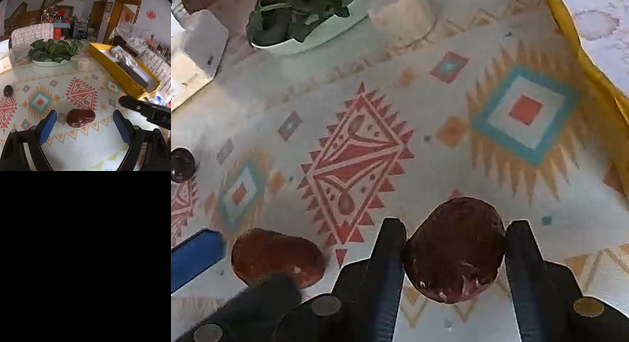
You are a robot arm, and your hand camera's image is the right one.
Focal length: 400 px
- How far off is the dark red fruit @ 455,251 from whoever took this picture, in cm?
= 10.5
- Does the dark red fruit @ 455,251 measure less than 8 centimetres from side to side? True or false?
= true
